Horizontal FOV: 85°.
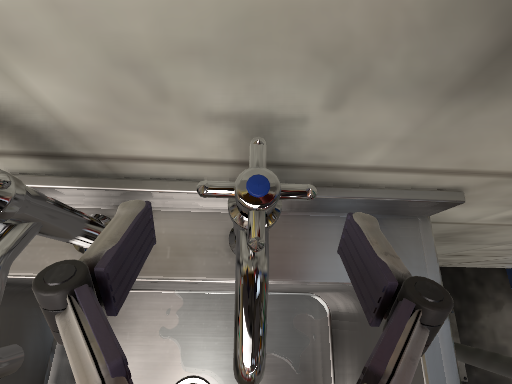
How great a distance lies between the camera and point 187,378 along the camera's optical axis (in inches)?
20.60

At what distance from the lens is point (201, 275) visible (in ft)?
1.042

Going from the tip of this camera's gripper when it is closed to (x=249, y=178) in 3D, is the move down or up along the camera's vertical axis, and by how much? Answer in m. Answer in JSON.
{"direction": "up", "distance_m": 0.026}

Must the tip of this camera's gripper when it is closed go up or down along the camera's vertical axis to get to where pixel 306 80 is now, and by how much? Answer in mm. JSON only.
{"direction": "up", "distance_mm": 79}

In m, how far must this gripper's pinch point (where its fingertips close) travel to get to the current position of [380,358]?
0.077

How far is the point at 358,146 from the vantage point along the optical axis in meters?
0.219

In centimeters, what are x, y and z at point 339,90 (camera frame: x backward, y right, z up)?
(-15.8, 4.7, 5.8)

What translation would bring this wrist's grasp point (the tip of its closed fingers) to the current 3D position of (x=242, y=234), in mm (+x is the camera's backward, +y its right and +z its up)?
(-72, -7, -14)

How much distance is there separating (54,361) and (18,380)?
70 mm

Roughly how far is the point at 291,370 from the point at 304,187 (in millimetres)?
512

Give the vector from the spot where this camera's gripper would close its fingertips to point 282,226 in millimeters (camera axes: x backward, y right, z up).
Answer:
(-206, 36, -24)

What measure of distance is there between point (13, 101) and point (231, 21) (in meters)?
0.152

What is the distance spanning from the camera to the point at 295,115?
181 millimetres

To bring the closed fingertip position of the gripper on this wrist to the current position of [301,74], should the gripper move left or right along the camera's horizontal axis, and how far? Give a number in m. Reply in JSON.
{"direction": "right", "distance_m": 0.027}

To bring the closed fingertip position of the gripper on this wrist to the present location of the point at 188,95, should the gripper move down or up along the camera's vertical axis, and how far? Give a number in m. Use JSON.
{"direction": "up", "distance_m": 0.075}

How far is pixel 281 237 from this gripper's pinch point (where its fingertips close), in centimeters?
20.8

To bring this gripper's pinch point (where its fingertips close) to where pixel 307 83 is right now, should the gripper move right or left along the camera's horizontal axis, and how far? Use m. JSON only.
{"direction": "right", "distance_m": 0.032}

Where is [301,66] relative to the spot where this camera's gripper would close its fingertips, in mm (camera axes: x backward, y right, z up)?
(-6, 26, 82)

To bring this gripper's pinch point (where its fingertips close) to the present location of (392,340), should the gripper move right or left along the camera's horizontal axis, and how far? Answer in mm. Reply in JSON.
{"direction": "right", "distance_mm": 41}

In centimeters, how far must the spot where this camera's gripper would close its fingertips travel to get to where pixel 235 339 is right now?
9.1
